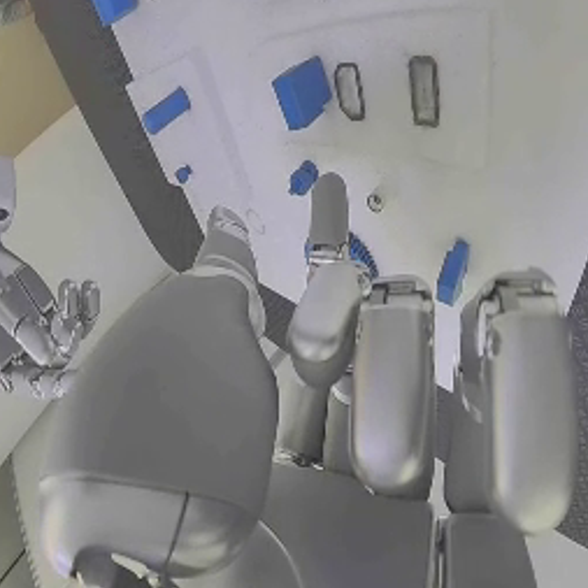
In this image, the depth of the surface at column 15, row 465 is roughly 1002 mm.
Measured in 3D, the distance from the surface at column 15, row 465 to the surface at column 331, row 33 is 1713 mm.
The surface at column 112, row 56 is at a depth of 285 mm.
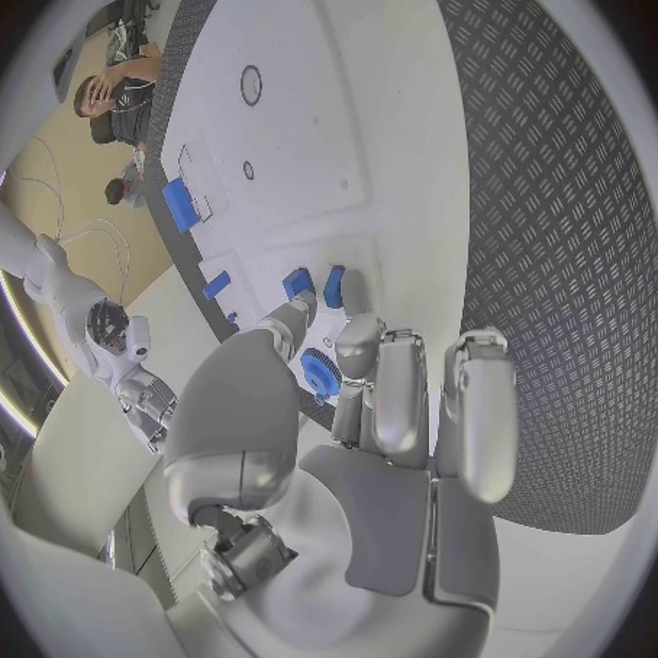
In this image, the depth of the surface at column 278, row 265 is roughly 172 mm.
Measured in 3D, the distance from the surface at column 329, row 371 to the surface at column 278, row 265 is 104 mm.
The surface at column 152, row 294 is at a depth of 1038 mm.
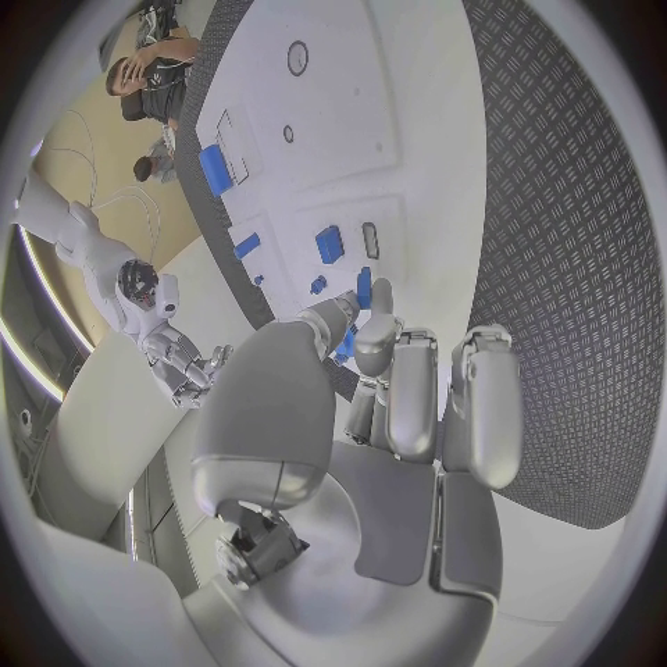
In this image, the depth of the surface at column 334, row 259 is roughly 155 mm.
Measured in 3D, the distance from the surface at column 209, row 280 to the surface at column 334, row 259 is 1506 mm.
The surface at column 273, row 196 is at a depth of 182 mm.
